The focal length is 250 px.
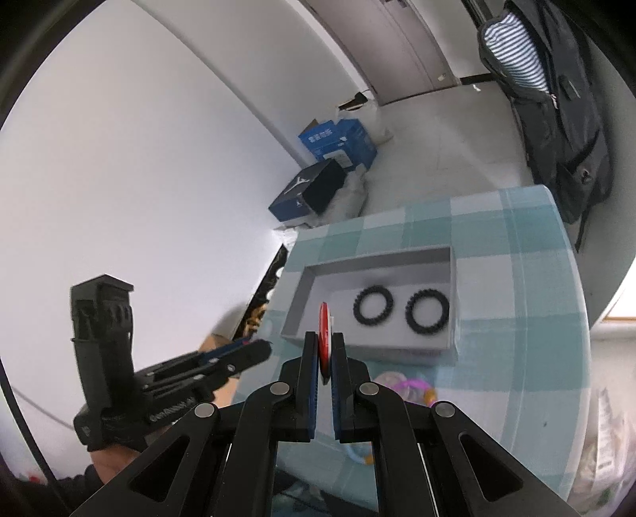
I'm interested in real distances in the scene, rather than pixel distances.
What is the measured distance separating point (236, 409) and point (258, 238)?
1153 millimetres

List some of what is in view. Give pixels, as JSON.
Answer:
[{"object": "round red badge", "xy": [324, 322]}]

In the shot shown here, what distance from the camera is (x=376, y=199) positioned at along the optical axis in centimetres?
116.0

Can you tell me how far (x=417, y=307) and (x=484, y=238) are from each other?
0.120 metres

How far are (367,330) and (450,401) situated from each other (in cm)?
12.7

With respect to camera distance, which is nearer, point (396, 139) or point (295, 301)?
point (295, 301)

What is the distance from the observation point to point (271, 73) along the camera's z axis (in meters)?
1.142

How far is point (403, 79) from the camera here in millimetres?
1674

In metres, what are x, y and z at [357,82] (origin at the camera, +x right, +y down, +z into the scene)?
(0.325, -1.894, 1.831)

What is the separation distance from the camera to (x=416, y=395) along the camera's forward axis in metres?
0.203

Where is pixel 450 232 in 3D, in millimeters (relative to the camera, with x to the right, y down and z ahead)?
(161, -55, 282)

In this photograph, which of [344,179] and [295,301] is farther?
[344,179]

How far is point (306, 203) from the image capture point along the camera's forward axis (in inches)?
40.39

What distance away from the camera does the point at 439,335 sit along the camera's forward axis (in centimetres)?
22.3

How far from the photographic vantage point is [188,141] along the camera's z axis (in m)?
0.850

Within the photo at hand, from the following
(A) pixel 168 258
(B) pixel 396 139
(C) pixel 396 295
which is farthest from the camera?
(B) pixel 396 139

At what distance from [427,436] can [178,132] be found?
1.220 metres

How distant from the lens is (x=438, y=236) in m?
0.289
